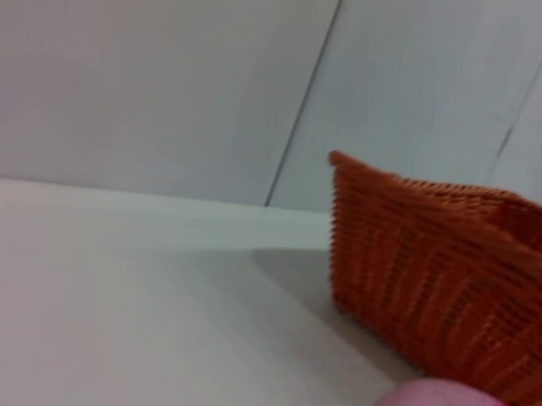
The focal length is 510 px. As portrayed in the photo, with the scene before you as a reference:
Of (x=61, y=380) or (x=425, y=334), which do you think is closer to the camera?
(x=61, y=380)

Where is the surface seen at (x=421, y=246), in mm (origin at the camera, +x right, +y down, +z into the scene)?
(106, 28, 353)

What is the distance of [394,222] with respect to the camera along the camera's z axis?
1.208 feet

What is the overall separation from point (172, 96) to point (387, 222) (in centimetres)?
23.9

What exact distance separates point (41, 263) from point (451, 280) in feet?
0.898

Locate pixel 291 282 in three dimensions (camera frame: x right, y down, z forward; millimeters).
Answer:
(24, 69, 460)

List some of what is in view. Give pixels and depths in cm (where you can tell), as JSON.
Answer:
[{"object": "basket", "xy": [431, 280], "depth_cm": 35.3}, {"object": "peach", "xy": [440, 394]}]

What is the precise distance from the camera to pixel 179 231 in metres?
0.477

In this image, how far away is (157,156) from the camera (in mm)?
510

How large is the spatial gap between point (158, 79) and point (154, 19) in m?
0.052

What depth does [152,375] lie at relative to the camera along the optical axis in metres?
0.286

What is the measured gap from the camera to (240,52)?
501mm

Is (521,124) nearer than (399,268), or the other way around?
(399,268)

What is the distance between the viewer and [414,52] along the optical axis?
61.3cm

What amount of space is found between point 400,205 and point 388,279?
59mm

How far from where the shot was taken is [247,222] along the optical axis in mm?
558

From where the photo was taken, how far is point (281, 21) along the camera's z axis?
508 millimetres

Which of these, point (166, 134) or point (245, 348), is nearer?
point (245, 348)
